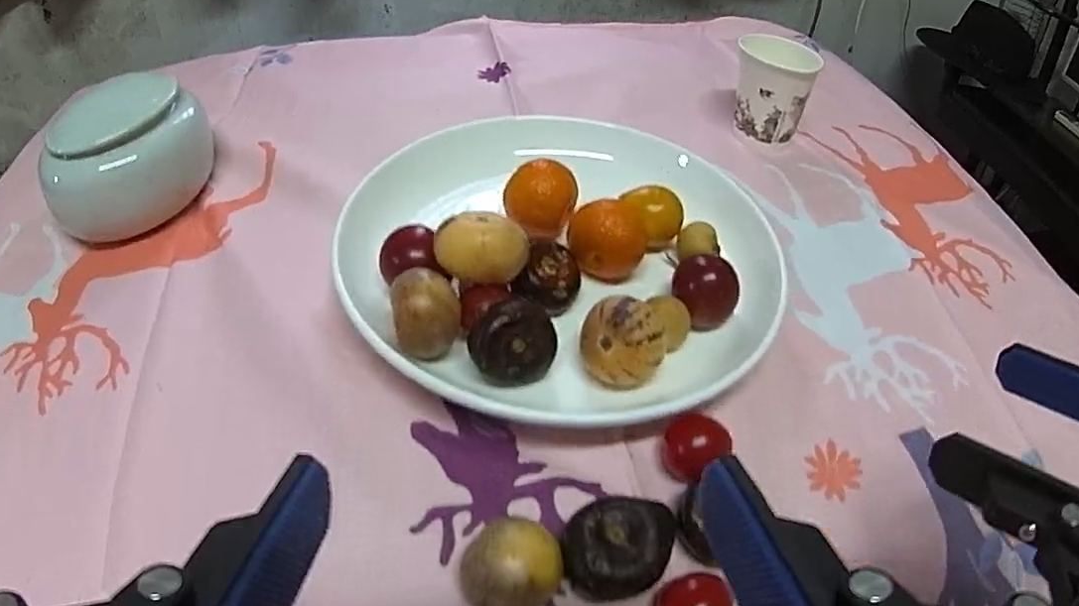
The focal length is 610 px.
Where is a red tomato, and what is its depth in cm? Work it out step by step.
Pixel: (698, 447)
Opposite edges: (664, 467), (718, 422)
Apparent span = sqrt((718 - 664)^2 + (467 - 422)^2) = 70 px
Actual span: about 3.1 cm
Depth = focal length * actual span / apparent span = 610 * 3.1 / 70 = 27.0 cm
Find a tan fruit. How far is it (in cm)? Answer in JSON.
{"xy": [511, 569], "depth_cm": 21.0}
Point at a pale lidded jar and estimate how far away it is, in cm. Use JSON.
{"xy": [127, 163], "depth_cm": 33.4}
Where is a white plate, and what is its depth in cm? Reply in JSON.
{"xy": [594, 158], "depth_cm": 42.0}
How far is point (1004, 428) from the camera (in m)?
0.278
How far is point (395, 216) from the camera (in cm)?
37.1
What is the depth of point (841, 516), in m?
0.252
